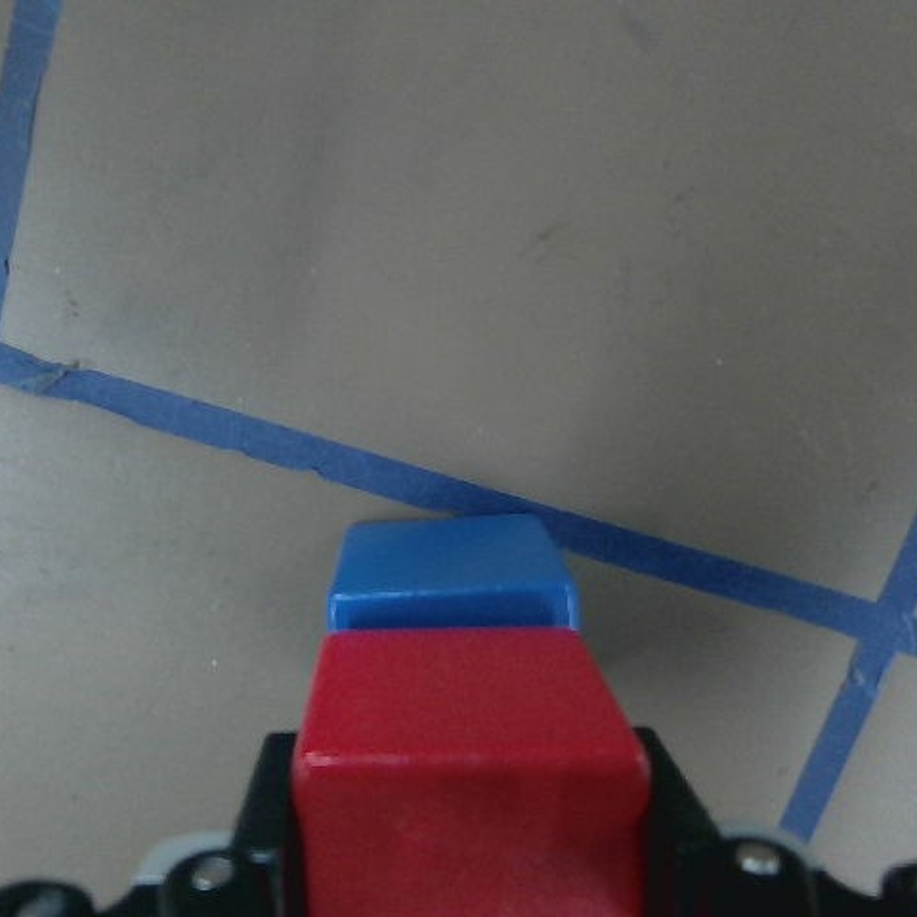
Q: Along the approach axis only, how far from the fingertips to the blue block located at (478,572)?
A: 25 millimetres
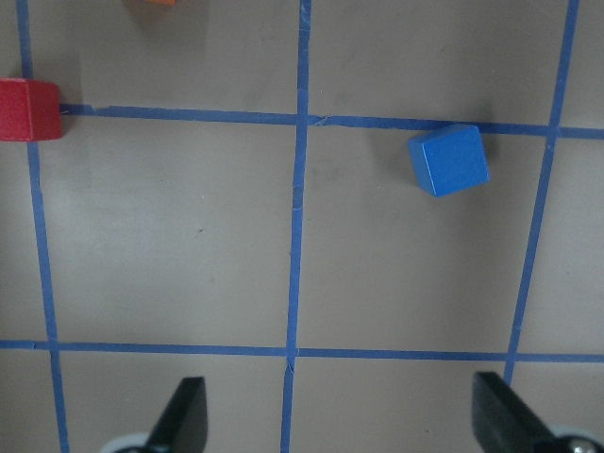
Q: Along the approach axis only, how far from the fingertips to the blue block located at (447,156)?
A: 216 millimetres
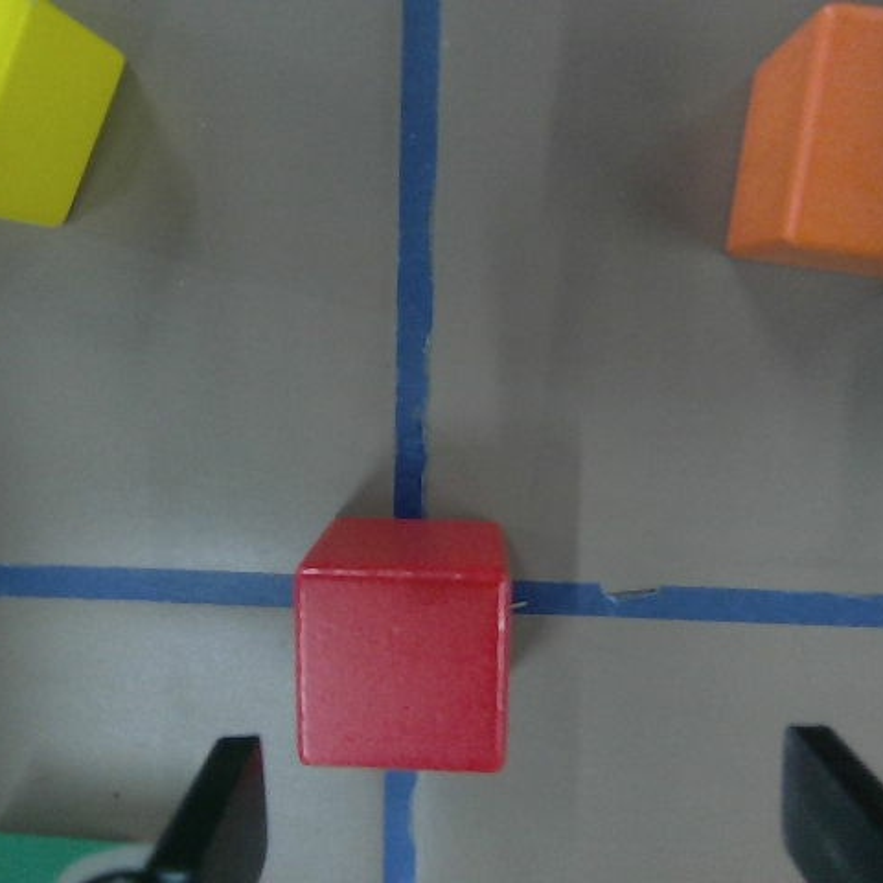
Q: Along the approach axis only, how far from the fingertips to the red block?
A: 36 millimetres
